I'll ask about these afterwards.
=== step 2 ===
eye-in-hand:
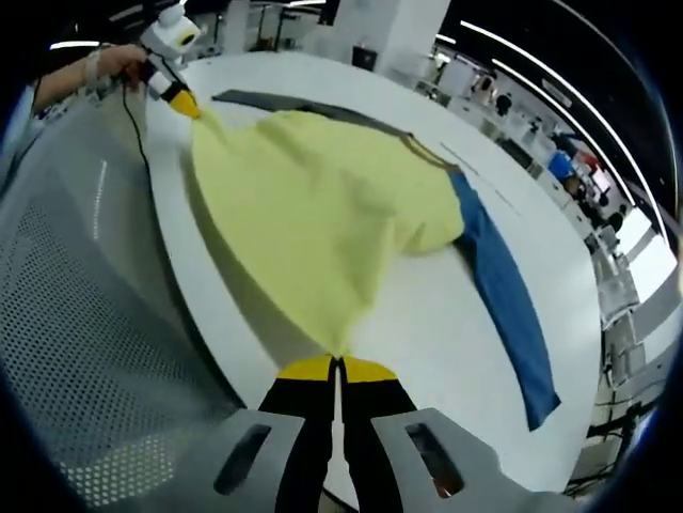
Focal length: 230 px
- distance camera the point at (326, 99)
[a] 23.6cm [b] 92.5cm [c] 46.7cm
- c
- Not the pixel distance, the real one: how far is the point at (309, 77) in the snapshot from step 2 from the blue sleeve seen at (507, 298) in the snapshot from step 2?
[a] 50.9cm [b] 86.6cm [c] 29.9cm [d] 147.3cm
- b
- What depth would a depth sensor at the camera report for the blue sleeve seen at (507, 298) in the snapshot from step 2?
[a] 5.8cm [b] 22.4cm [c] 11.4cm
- b
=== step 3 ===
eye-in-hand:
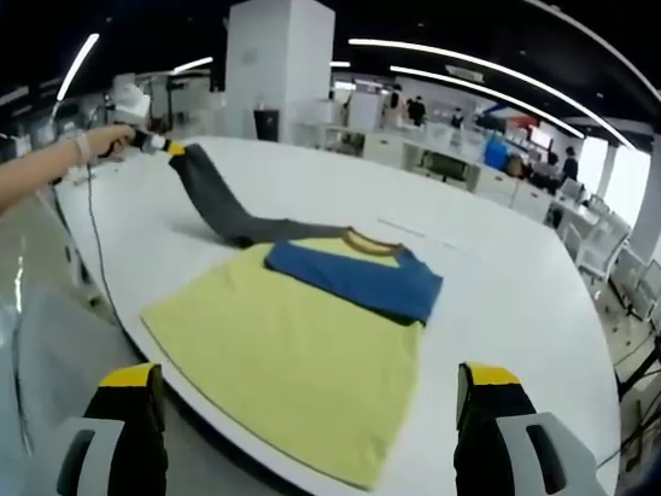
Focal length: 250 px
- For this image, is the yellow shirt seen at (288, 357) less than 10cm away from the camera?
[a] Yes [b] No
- b
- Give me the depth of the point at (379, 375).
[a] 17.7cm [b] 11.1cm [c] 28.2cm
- c
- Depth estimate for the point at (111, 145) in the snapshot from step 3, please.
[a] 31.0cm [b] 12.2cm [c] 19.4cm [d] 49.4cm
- a
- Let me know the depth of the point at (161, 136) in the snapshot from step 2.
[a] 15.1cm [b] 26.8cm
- b
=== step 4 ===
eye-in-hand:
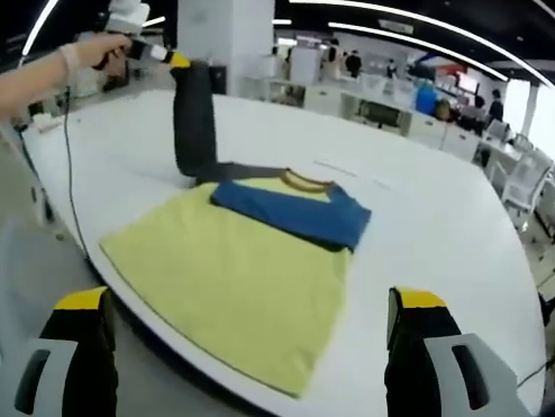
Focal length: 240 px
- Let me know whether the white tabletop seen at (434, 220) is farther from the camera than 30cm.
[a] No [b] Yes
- b
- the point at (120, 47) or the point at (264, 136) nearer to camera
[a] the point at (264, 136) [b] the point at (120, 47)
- b
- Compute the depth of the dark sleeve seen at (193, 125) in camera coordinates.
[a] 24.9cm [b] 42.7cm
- b
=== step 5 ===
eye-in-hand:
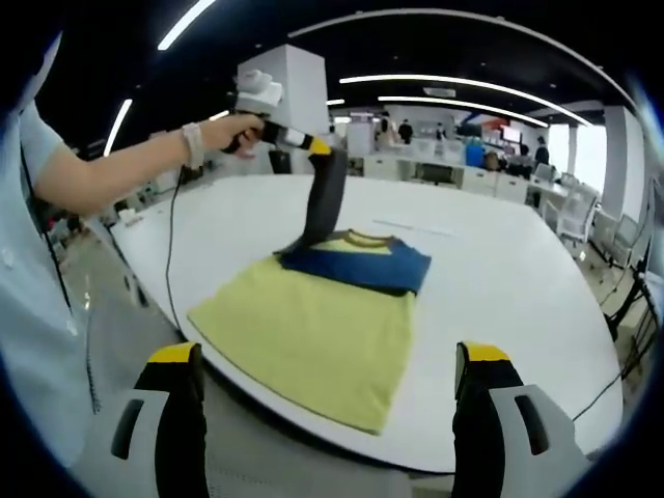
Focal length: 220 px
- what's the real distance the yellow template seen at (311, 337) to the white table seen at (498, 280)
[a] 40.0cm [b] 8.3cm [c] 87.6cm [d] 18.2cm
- a
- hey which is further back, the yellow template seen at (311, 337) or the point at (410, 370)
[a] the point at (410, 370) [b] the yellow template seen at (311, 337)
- b
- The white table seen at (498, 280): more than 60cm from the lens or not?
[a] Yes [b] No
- b
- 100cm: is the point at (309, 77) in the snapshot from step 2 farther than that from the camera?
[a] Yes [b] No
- b
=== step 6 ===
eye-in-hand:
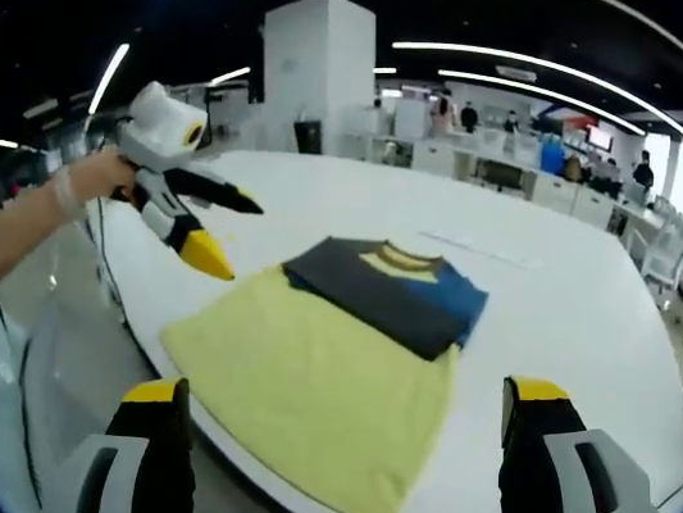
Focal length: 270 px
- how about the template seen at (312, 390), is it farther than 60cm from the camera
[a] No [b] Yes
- a
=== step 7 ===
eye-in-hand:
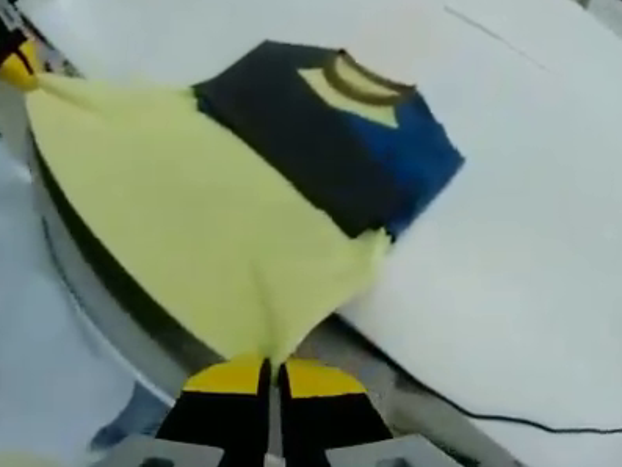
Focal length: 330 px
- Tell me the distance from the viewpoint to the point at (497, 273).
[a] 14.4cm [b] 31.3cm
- b
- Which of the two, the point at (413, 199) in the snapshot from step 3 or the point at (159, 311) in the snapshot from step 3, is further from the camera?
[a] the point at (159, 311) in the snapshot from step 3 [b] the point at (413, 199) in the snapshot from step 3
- b
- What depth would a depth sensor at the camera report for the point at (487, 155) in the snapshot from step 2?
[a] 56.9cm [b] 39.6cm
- a
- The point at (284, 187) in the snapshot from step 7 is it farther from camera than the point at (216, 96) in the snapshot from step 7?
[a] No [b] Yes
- a
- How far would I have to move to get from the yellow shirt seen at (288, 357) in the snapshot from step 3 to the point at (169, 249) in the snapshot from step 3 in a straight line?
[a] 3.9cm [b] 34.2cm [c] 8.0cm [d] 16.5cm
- b
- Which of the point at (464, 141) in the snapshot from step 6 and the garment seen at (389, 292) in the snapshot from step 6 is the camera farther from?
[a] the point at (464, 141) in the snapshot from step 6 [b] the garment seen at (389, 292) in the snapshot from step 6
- a
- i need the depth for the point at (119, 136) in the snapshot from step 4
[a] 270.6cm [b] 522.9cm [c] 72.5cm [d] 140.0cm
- c
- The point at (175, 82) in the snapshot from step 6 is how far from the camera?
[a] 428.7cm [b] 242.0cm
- a
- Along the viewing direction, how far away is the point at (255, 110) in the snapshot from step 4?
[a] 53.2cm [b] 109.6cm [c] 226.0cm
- b
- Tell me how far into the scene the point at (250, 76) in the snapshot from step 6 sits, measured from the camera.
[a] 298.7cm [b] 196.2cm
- a
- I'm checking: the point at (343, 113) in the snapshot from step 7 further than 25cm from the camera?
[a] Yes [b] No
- a
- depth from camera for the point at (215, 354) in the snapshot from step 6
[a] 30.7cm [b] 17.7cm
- a
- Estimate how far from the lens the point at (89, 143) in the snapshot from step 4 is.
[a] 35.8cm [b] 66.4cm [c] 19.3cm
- b
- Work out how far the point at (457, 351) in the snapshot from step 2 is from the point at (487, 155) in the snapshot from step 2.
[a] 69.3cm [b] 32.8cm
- a
